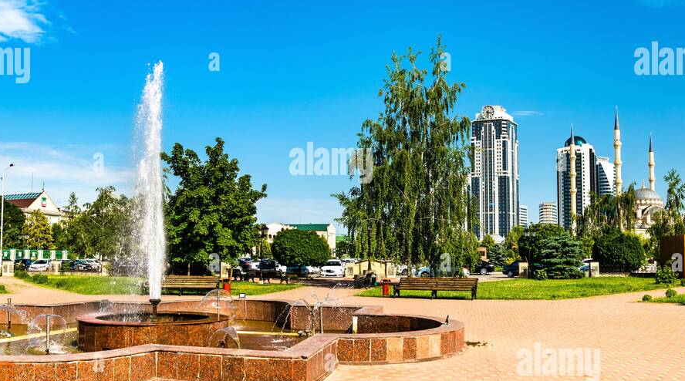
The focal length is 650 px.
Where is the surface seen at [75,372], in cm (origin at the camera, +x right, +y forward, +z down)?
(-324, 775, 220)

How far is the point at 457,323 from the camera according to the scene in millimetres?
11932

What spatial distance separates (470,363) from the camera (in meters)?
10.3

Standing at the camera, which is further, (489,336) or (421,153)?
(421,153)

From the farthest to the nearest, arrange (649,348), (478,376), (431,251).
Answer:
(431,251)
(649,348)
(478,376)

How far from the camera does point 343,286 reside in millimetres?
33134

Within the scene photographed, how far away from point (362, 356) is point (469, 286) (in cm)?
1506

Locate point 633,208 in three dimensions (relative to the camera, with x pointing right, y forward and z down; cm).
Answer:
(2953, 6603, 185)

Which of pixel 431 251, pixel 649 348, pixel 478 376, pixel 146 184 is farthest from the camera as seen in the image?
pixel 431 251

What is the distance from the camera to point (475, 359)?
10.7 meters

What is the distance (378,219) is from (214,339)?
1979 centimetres

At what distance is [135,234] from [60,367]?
119 feet

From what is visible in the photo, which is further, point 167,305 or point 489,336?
point 167,305

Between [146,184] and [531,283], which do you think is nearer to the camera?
[146,184]

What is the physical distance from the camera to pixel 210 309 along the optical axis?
18191 mm

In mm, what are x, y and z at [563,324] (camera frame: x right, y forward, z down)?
(5470, 16045, 3315)

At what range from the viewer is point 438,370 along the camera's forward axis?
31.6 ft

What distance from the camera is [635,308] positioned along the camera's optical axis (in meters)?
20.7

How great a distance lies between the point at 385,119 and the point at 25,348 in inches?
921

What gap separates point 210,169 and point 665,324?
846 inches

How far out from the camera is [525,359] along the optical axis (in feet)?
34.6

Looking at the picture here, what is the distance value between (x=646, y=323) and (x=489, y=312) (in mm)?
4487

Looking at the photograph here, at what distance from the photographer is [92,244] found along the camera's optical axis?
5178cm
